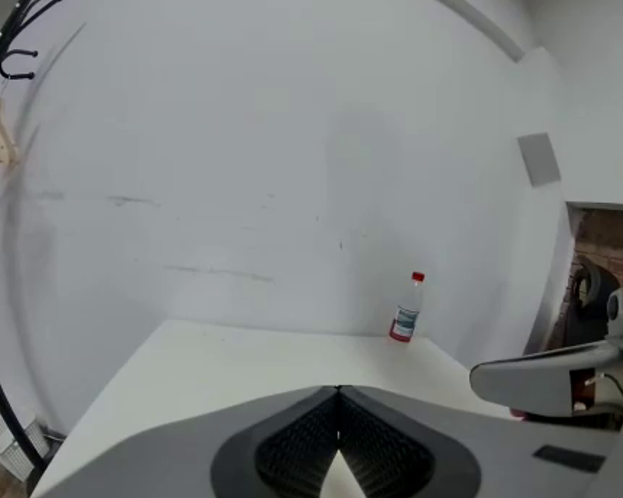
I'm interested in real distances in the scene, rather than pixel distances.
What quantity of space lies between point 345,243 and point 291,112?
1.242 ft

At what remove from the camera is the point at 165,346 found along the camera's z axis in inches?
15.96

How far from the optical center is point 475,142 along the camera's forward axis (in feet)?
2.076

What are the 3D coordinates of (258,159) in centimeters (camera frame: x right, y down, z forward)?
(-13.4, -22.3, 53.3)

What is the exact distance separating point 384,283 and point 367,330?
159mm

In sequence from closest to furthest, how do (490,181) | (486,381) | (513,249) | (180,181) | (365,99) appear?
(486,381) → (180,181) → (365,99) → (490,181) → (513,249)

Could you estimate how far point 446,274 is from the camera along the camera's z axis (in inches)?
25.83

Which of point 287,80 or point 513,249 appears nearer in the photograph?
point 287,80

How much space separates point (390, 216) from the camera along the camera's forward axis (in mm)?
603

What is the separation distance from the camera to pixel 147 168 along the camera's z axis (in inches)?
19.21

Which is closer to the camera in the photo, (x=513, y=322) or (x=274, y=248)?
(x=274, y=248)

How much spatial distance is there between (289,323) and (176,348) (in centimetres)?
28.9

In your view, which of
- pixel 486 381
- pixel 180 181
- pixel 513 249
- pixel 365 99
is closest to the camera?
pixel 486 381

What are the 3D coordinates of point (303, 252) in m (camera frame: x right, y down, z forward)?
(-0.021, 0.009, 0.573)

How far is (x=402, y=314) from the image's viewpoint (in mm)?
531

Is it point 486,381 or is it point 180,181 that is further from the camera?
point 180,181

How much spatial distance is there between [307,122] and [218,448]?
631 mm

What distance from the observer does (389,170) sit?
0.589 m

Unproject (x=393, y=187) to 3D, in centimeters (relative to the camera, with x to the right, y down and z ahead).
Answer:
(23.2, -18.2, 59.6)

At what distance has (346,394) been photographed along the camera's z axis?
3.46 inches

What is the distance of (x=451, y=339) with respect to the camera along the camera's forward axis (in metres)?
0.692

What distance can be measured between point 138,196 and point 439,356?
3.097 feet

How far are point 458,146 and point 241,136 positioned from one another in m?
0.681
